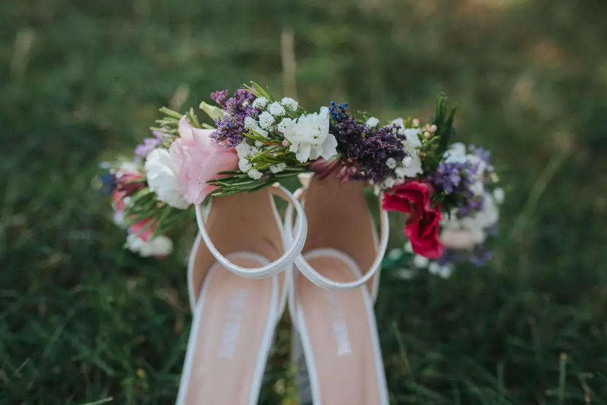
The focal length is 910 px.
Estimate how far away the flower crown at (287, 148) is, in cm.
53.7
